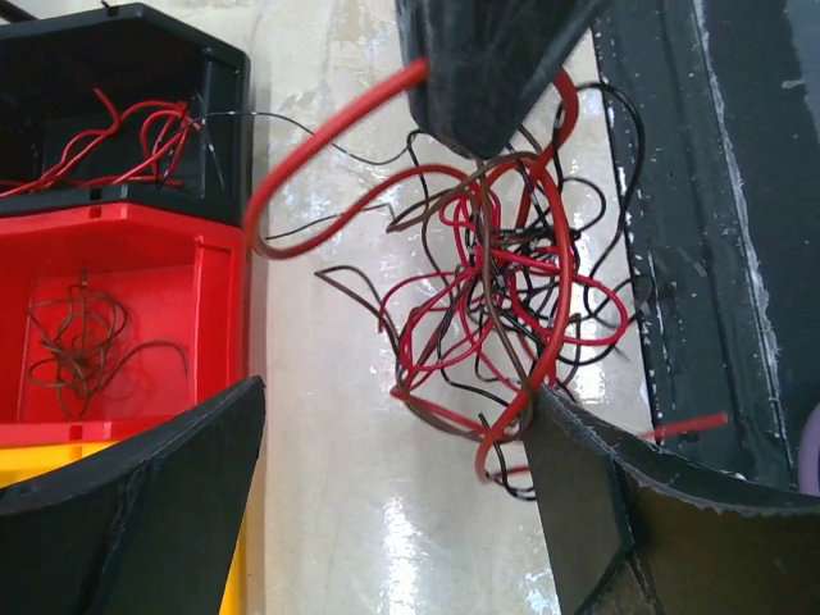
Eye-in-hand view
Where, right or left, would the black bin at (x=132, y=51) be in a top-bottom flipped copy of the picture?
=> left
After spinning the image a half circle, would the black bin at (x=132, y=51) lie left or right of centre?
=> right
